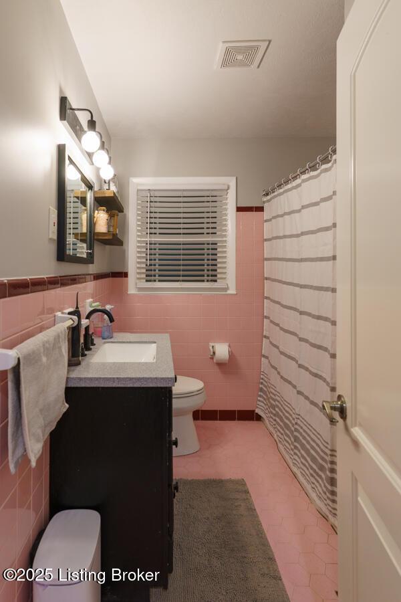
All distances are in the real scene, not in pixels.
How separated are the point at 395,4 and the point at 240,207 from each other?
2436 millimetres

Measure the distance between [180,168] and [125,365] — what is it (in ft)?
7.00

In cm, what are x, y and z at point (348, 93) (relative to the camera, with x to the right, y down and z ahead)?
(40, -57, 100)

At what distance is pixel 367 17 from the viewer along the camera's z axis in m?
0.87

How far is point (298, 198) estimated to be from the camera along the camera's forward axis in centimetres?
240

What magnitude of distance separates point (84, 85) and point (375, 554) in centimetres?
249

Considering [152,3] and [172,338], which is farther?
[172,338]

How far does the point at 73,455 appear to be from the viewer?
1392mm

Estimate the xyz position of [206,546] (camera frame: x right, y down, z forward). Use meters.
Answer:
(0.03, 1.15, 1.70)

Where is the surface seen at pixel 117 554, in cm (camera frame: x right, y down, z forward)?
(-31, 96, 138)

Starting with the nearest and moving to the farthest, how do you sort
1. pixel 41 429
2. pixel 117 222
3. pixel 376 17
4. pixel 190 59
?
pixel 376 17
pixel 41 429
pixel 190 59
pixel 117 222

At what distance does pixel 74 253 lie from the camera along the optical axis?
5.99ft

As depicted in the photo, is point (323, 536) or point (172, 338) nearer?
point (323, 536)

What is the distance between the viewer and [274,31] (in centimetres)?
183

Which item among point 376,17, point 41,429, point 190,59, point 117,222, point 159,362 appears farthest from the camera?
point 117,222

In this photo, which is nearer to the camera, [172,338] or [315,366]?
[315,366]

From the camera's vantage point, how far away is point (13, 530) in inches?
42.9

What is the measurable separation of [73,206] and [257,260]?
178 centimetres

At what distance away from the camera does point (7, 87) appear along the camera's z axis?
1.08 meters

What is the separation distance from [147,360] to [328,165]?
147 cm

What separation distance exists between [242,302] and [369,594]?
2.42 m

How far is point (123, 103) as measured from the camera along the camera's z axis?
2531 mm

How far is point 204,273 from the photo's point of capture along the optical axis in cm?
318
